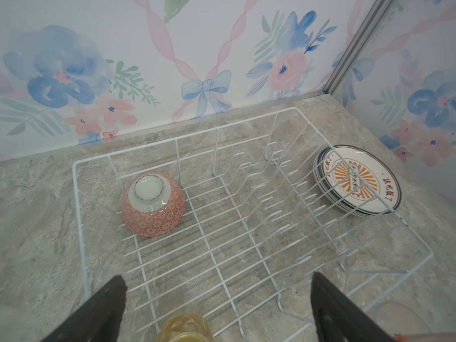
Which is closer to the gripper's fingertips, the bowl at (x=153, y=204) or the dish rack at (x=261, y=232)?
Nearer: the bowl
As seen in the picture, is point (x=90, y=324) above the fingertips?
No
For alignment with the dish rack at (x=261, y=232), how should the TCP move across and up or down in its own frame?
Right 3.9 inches / down 7.2 inches
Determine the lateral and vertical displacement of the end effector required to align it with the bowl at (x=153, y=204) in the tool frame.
Left 3.8 inches / down 3.6 inches
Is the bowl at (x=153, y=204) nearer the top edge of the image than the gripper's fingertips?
Yes
